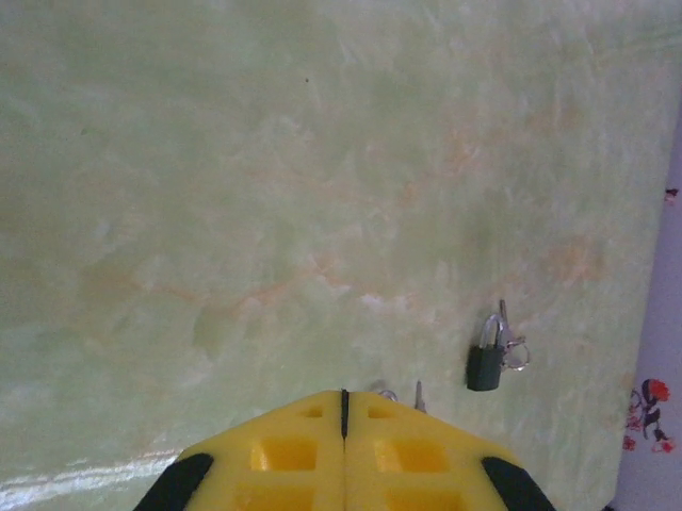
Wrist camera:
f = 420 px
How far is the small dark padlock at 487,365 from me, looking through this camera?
273 millimetres
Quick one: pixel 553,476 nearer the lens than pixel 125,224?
no
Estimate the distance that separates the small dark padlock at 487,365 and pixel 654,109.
447 millimetres
